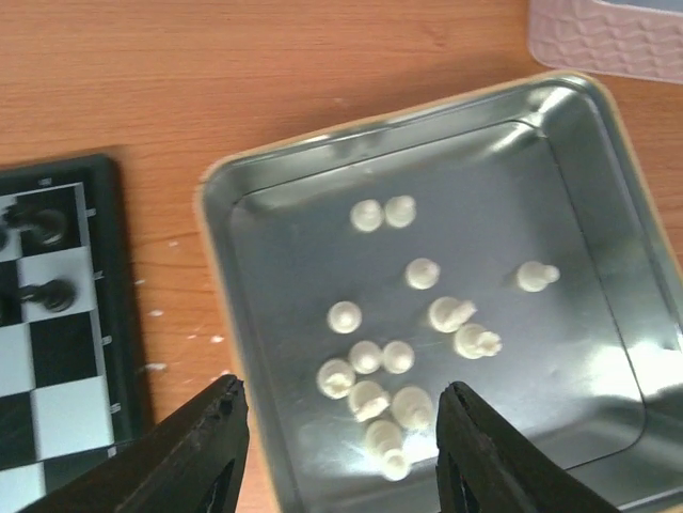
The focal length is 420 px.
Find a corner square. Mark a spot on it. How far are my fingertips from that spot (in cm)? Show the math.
Where the fingertips would meet: pixel (347, 397), depth: about 9.6 cm
Corner square: pixel (72, 416), depth: about 19.2 cm
Forward = object depth - fingertip depth = 19.2 - 9.6 = 9.6 cm
Right of the fingertips: about -12.7 cm
Down from the fingertips: about 4.2 cm
Straight-line distance = sqrt(forward^2 + right^2 + down^2) = sqrt(9.6^2 + (-12.7)^2 + 4.2^2) = 16.5 cm
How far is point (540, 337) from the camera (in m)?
0.21
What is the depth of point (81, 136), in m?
0.23
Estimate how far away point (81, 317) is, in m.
0.20
